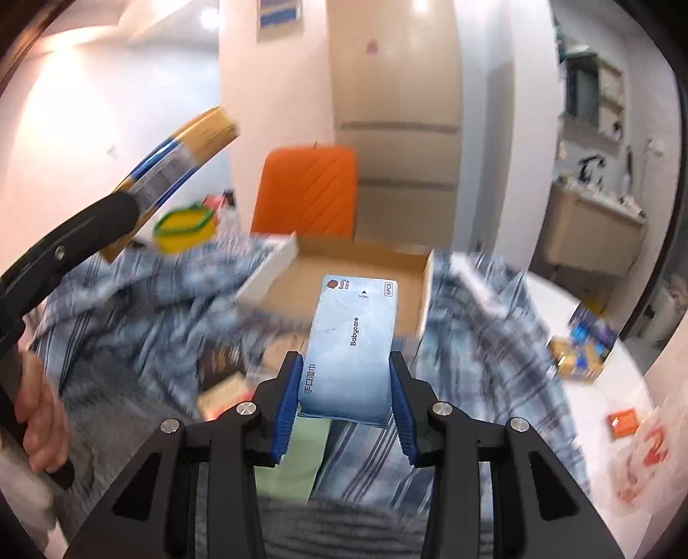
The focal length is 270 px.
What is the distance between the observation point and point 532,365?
0.746ft

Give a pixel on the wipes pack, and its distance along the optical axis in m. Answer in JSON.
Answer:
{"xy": [354, 344], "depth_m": 0.116}

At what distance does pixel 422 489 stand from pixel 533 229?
1.320m

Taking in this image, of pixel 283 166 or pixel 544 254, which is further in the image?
pixel 544 254

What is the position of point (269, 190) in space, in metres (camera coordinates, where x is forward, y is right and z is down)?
(0.772, -0.235, -0.316)

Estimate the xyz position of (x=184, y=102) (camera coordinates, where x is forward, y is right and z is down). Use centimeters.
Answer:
(210.6, -189.2, -222.0)

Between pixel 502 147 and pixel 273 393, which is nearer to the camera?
pixel 273 393

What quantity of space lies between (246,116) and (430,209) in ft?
4.499

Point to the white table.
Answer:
(589, 403)

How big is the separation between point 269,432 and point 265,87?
1.878m

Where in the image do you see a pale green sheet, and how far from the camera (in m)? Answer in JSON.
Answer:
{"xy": [297, 455], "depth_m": 0.192}

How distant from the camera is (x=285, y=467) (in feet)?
0.597

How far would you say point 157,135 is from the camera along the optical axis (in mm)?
1982

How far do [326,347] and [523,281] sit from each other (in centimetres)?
40.6

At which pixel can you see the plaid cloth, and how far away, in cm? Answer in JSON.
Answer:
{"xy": [128, 327], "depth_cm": 28.8}

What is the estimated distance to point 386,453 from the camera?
0.669 ft

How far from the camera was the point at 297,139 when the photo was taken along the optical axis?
1.477 metres

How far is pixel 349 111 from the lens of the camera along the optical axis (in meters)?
0.893

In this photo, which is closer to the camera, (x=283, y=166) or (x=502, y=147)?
(x=283, y=166)

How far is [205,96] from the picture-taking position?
2314mm

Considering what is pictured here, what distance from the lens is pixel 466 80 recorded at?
1.038 meters
